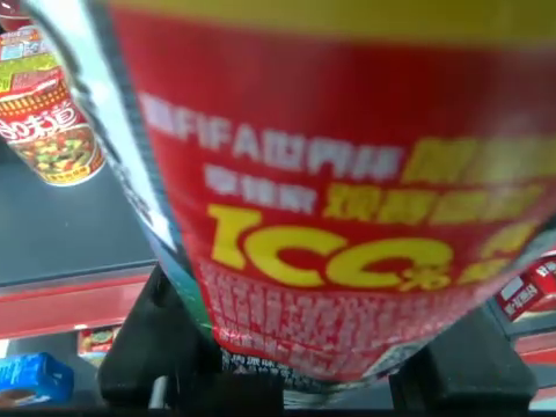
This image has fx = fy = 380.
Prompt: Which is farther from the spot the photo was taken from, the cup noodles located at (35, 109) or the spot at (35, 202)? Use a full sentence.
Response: Between the cup noodles located at (35, 109) and the spot at (35, 202), the more distant from the lens is the spot at (35, 202).

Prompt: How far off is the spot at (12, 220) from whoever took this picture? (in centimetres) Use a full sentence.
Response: The distance between the camera and the spot at (12, 220) comes out to 31.4 centimeters.

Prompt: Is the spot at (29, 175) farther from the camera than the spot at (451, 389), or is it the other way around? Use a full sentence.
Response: Between the spot at (29, 175) and the spot at (451, 389), the one lying at greater depth is the spot at (29, 175).

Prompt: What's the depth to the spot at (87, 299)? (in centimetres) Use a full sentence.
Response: The distance from the camera to the spot at (87, 299) is 28.9 centimeters.

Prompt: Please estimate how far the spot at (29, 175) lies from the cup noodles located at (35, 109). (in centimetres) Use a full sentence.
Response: The actual distance between the spot at (29, 175) and the cup noodles located at (35, 109) is close to 10.6 centimeters.

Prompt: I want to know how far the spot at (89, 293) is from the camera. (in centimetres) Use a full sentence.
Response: The photo places the spot at (89, 293) at a depth of 28.7 centimeters.

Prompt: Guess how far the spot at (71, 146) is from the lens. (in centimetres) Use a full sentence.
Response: The camera is separated from the spot at (71, 146) by 30.7 centimeters.

